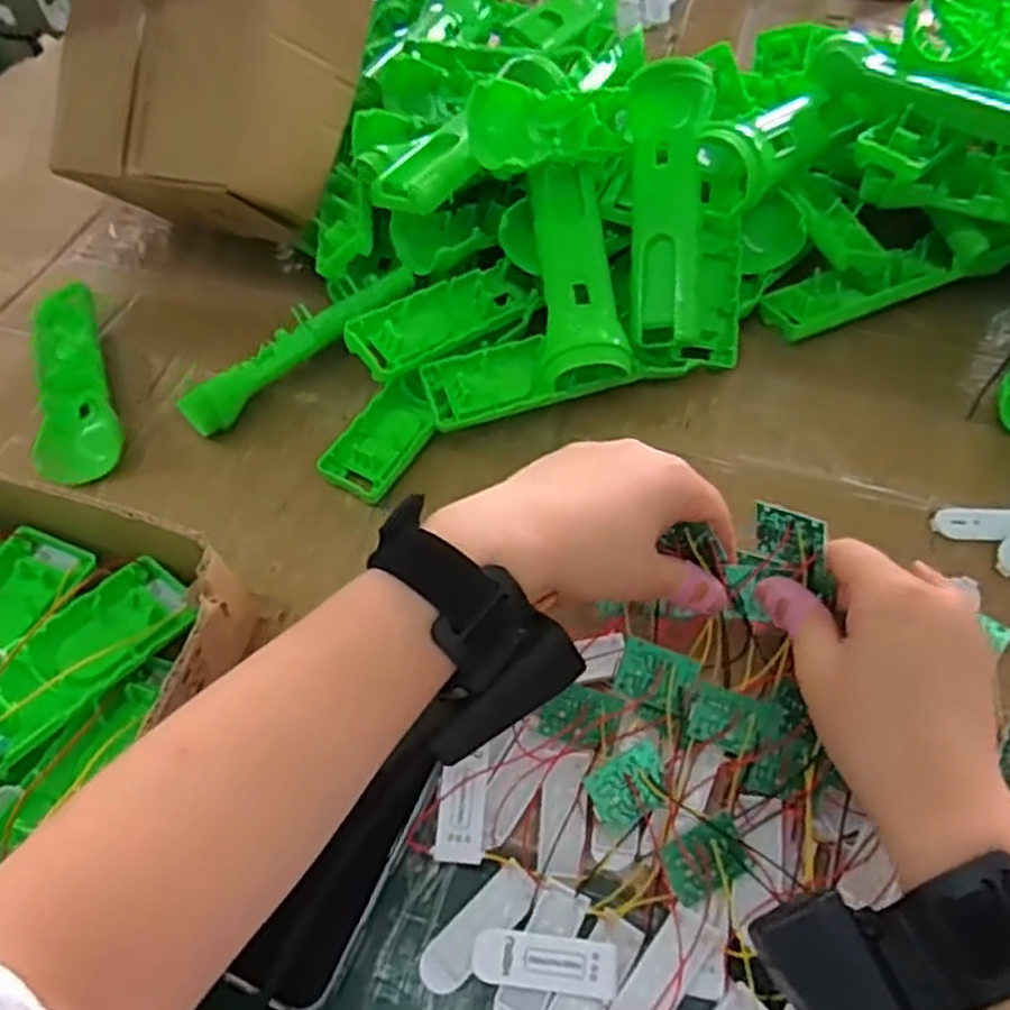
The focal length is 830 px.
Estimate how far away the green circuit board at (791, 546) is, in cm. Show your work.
Endpoints: (758, 502), (823, 590)
True size ~ 4.7 cm
Size in pixels = sqrt((823 - 758)**2 + (590 - 502)**2) = 109 px
Depth = focal length * true size / size in pixels = 830 * 4.7 / 109 = 35.8 cm
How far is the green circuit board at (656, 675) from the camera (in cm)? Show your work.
Endpoints: (621, 656), (694, 684)
True size ~ 3.5 cm
Size in pixels = sqrt((694 - 621)**2 + (684 - 656)**2) = 78 px
Depth = focal length * true size / size in pixels = 830 * 3.5 / 78 = 37.2 cm
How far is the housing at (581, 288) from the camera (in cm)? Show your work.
Endpoints: (556, 163), (589, 378)
True size ~ 13.0 cm
Size in pixels = sqrt((589 - 556)**2 + (378 - 163)**2) = 218 px
Depth = focal length * true size / size in pixels = 830 * 13.0 / 218 = 49.5 cm
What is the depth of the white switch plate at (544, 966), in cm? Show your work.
Endpoints: (472, 951), (617, 975)
True size ~ 5.9 cm
Size in pixels = sqrt((617 - 472)**2 + (975 - 951)**2) = 147 px
Depth = focal length * true size / size in pixels = 830 * 5.9 / 147 = 33.3 cm
